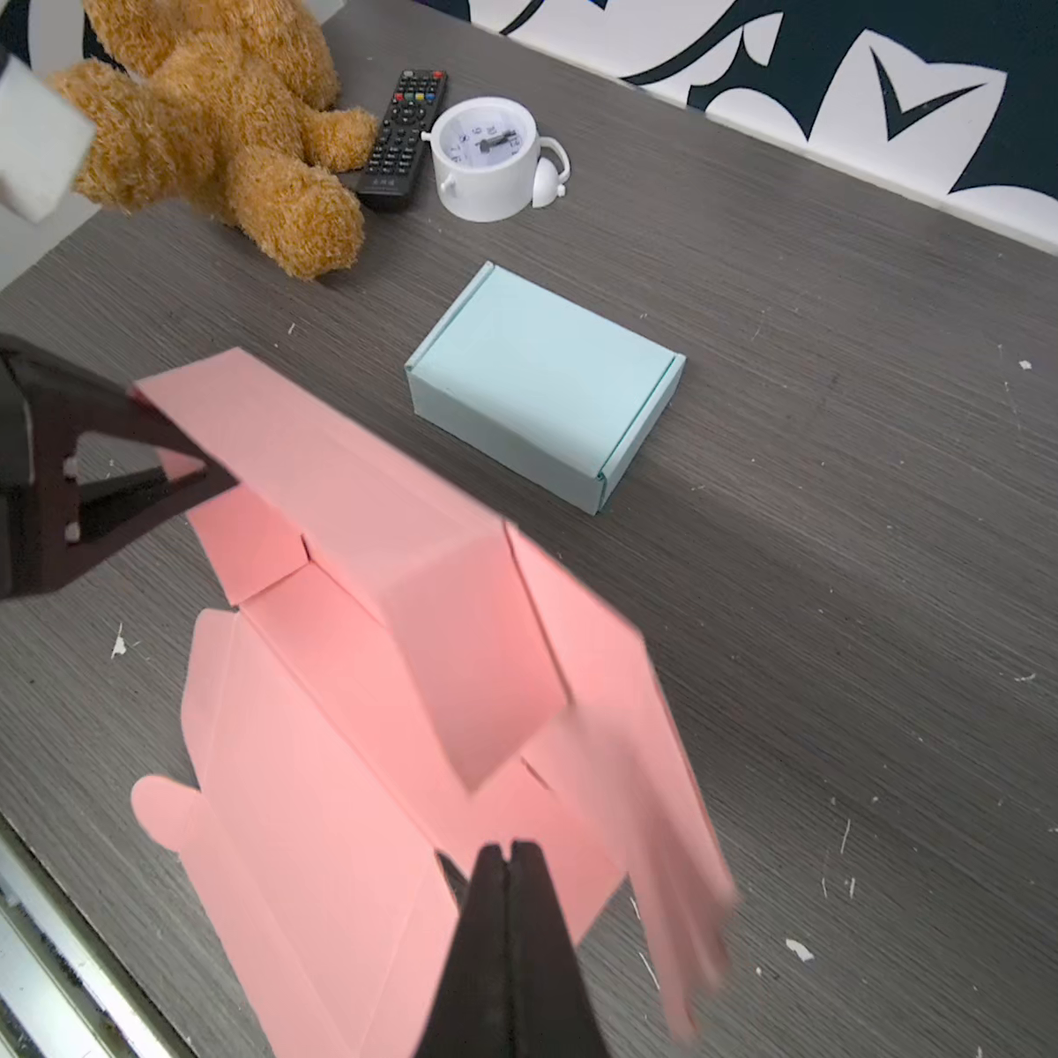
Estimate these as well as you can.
**Question:** Width of the light blue box please. Tell me briefly.
**Answer:** About 11.1 cm across.

**Question:** So how far away from us is the light blue box in this picture? Answer in a sentence.
**Answer:** That's 38.0 cm.

**Question:** From this vantage point, how far off is the black remote? Tell me briefly.
**Answer:** Around 53.8 cm.

